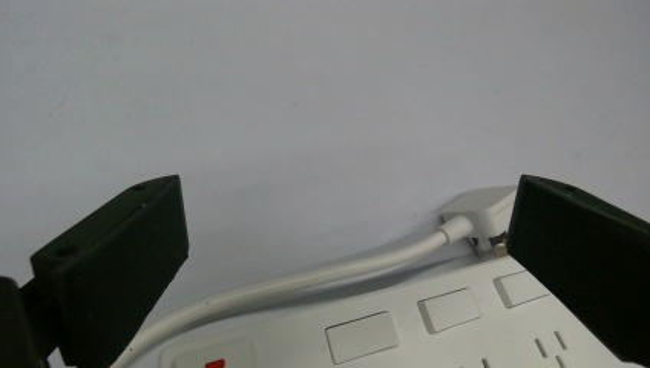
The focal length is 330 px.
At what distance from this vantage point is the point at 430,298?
15.1 cm

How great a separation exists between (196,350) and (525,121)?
272 mm

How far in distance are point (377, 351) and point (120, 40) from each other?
23.9 centimetres

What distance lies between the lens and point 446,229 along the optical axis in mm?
175

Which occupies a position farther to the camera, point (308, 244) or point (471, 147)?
point (471, 147)

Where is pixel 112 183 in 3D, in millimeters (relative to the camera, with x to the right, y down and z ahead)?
(-109, -1, 170)

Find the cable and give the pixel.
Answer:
[307,279]

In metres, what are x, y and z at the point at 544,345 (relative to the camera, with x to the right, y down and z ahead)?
(0.102, 0.075, 0.152)

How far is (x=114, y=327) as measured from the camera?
64 mm

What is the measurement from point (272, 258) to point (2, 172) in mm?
137

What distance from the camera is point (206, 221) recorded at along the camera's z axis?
17.1 centimetres

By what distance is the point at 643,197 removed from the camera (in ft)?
0.83

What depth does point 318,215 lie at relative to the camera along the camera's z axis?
187mm

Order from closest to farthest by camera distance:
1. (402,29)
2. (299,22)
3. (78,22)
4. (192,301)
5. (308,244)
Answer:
1. (192,301)
2. (308,244)
3. (78,22)
4. (299,22)
5. (402,29)

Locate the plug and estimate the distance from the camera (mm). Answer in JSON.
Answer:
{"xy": [479, 210], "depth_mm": 173}

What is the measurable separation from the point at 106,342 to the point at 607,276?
10.0 cm

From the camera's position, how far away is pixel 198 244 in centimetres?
16.5

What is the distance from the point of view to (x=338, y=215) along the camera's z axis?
190mm

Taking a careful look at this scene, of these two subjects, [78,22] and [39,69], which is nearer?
[39,69]
